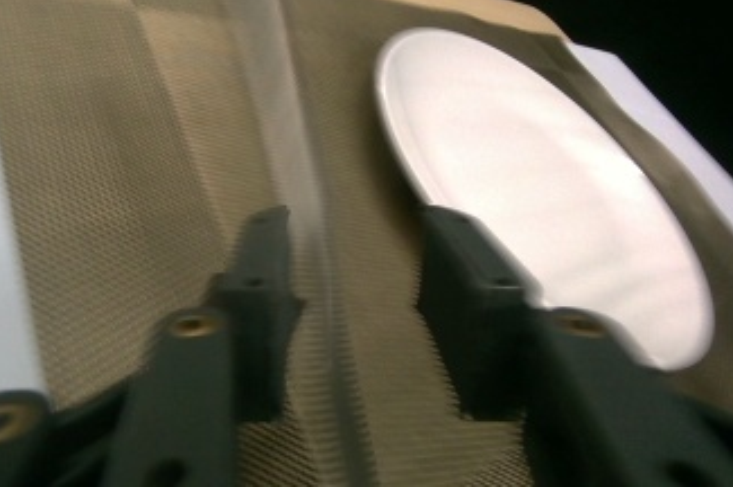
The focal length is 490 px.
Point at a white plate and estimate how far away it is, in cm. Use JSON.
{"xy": [510, 156], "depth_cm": 26.2}
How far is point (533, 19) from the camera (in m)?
0.502
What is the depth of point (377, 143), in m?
0.220
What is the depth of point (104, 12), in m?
0.186
